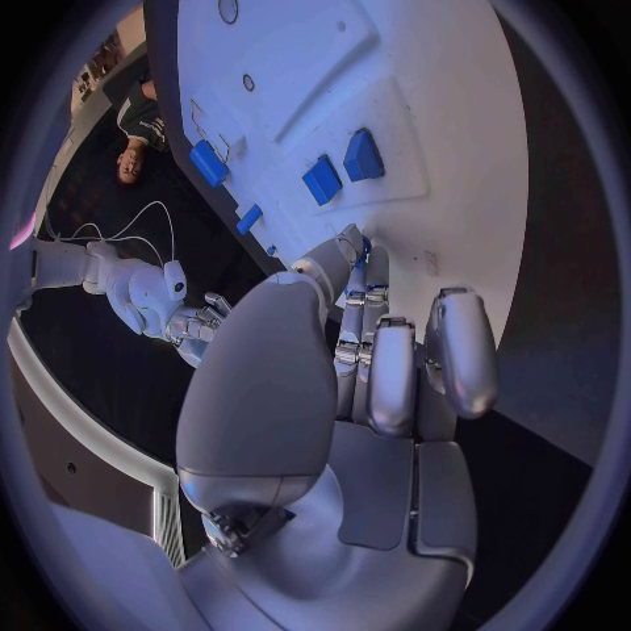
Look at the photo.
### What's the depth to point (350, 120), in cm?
roughly 7.9 cm

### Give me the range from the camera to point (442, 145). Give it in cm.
roughly 6.1 cm

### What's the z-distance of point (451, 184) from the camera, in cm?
roughly 7.2 cm

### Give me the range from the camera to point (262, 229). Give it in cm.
roughly 29.8 cm

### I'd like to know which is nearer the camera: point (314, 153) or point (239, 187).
point (314, 153)

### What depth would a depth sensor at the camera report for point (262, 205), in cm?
roughly 23.8 cm

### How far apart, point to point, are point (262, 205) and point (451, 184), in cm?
roughly 23.9 cm

